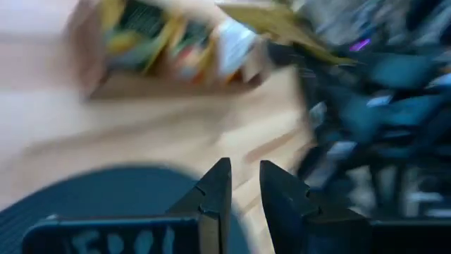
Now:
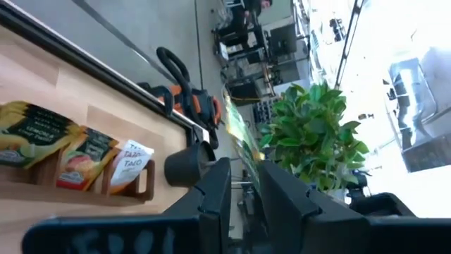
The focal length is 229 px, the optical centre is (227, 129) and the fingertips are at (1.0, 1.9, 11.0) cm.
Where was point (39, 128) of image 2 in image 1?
[141, 18]
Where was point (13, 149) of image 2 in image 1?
[130, 49]
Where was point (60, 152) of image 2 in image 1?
[168, 44]
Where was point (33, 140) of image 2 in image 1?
[142, 33]
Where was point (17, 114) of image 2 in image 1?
[114, 6]
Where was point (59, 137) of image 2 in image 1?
[162, 25]
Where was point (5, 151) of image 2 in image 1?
[124, 53]
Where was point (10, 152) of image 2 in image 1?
[128, 53]
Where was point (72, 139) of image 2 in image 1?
[175, 25]
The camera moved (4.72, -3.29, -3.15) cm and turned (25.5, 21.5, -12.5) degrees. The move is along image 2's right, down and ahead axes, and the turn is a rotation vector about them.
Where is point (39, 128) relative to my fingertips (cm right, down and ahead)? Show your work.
Same point in image 1: (141, 18)
Lens distortion: small
Corrected for the turn = (141, 18) rotated by (-25.5, -21.5, 12.5) degrees = (62, 91)
Shift in y = 91 - 128 = -37 px
Pixels from centre = 91 - 129 = -38 px
Depth = (focal length × move down - pixels from centre × move ahead) / shift = (229 × (-3.29) - (-38) × (-3.15)) / (-37) = (-753.41 - 119.7) / (-37) = -873.11 / (-37) = 23.6 cm
Right of the camera ≈ -19.7 cm
Down from the camera ≈ 0.0 cm
Offset = (right, down, depth) - fingertips = (-19.7, 0.0, 23.6) - (1.0, 1.9, 11.0) = (-20.7, -1.9, 12.6) cm
Is that point where the fingertips would close? no
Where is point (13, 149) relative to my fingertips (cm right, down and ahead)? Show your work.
Same point in image 1: (130, 49)
Lens distortion: small
Corrected for the turn = (130, 49) rotated by (-25.5, -21.5, 12.5) degrees = (31, 115)
Shift in y = 115 - 149 = -34 px
Pixels from centre = 115 - 129 = -14 px
Depth = (focal length × move down - pixels from centre × move ahead) / shift = (229 × (-3.29) - (-14) × (-3.15)) / (-34) = (-753.41 - 44.1) / (-34) = -797.51 / (-34) = 23.5 cm
Right of the camera ≈ -22.3 cm
Down from the camera ≈ 2.1 cm
Offset = (right, down, depth) - fingertips = (-22.3, 2.1, 23.5) - (1.0, 1.9, 11.0) = (-23.3, 0.2, 12.5) cm
Is that point where the fingertips would close? no
